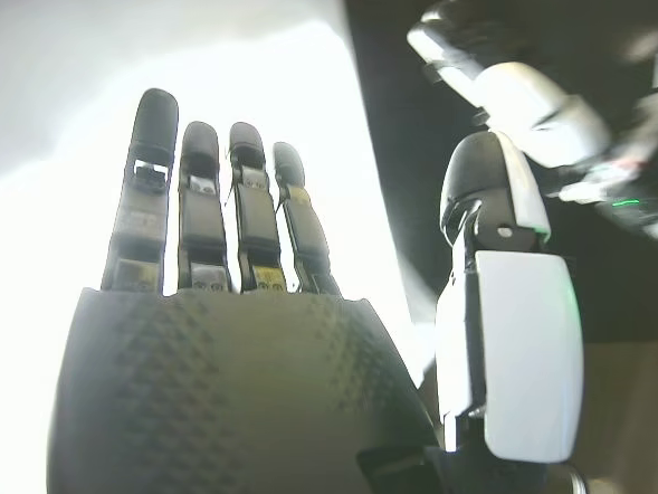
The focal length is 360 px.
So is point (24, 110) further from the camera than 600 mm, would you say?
no
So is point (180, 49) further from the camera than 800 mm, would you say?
no
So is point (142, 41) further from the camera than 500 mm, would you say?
no
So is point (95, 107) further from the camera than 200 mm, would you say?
yes
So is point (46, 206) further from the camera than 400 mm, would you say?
no
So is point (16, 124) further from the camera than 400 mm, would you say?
no
